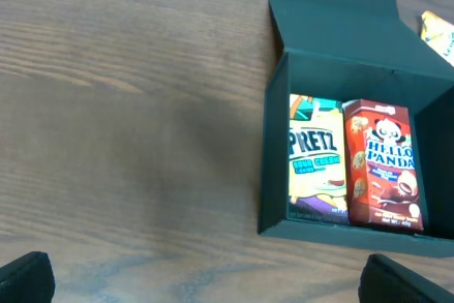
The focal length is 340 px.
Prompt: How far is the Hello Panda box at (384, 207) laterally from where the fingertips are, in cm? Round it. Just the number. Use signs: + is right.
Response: 18

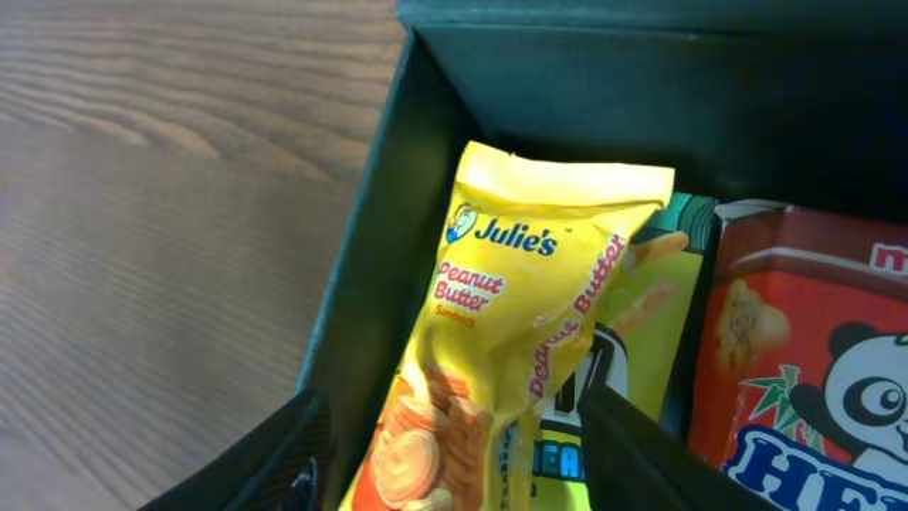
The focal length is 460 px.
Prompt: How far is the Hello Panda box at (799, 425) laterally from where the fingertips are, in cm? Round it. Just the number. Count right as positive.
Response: 7

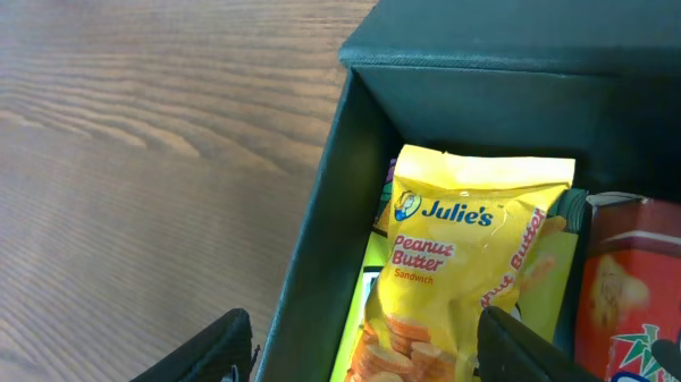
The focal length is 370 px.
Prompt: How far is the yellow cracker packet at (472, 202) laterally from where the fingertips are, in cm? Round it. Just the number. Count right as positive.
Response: 4

